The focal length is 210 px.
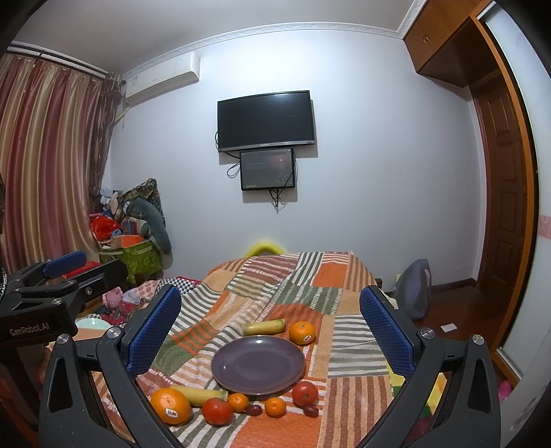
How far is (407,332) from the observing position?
68 millimetres

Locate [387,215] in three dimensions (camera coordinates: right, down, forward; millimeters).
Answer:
(898, -96, 1448)

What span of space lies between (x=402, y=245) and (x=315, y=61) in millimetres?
1649

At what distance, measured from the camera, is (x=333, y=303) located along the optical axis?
628 millimetres

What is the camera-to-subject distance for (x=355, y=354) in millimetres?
381

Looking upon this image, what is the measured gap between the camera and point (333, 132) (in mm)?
1408

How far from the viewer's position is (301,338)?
436 mm

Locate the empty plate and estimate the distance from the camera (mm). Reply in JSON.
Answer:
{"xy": [258, 365], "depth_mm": 381}

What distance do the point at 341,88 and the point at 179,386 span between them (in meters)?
1.871

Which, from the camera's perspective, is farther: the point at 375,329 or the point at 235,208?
the point at 235,208

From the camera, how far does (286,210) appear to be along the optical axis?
1.564 meters

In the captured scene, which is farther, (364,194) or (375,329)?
(364,194)

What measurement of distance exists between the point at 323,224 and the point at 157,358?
1.381 m

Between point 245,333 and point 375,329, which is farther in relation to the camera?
point 245,333

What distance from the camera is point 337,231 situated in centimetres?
153.2

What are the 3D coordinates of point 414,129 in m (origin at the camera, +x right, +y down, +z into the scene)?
(1.169, -0.796, 1.281)

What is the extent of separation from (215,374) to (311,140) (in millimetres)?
1444

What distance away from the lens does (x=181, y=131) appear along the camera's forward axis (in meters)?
1.580
